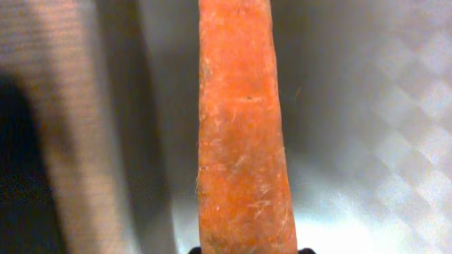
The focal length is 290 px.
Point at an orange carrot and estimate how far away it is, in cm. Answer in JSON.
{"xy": [248, 237], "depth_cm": 7.5}
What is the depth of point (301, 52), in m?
0.112
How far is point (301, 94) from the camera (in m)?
0.115
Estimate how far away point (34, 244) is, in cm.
10.6
